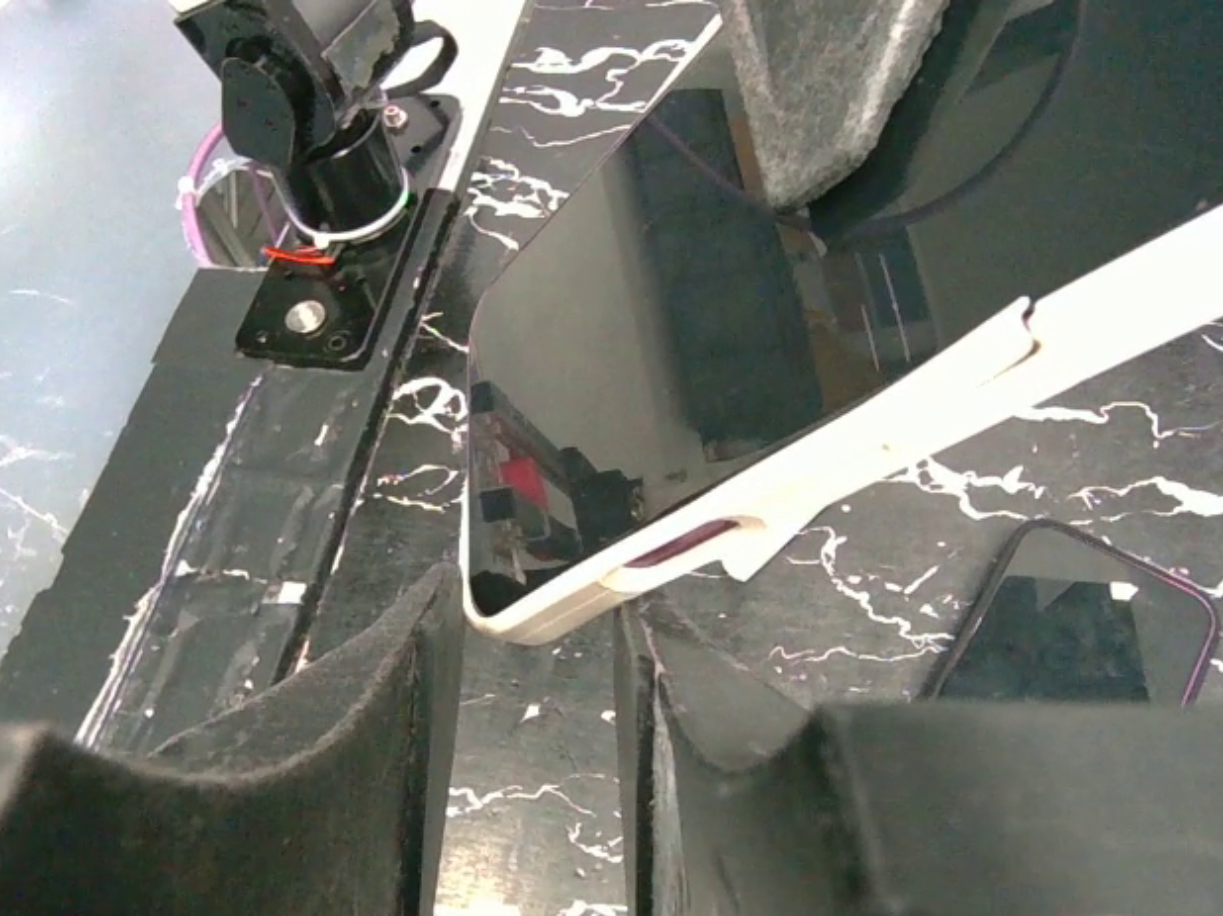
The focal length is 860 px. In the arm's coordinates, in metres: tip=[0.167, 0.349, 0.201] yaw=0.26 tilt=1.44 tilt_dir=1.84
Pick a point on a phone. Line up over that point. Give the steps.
Phone: at (1085, 628)
Spot straight below the gripper: (538, 585)
Gap right in the picture ≈ 0.177 m
Gap up in the picture ≈ 0.052 m, after correcting for the viewing angle (in raw pixels, the point is below the landing spot)
Picture right, in the arm's axes = (cos(yaw), sin(yaw)) = (cos(0.26), sin(0.26)) = (0.966, 0.257)
Picture up, in the arm's axes = (-sin(yaw), cos(yaw)) = (-0.257, 0.966)
Move = gap right × picture right + gap up × picture up = 0.177 × (0.966, 0.257) + 0.052 × (-0.257, 0.966) = (0.158, 0.096) m
New position = tip + move = (0.167, 0.349) + (0.158, 0.096) = (0.325, 0.445) m
Length of the move = √(0.158² + 0.096²) = 0.185 m
Lined up to begin with (within 0.02 m)? 0.185 ≥ 0.02, so no
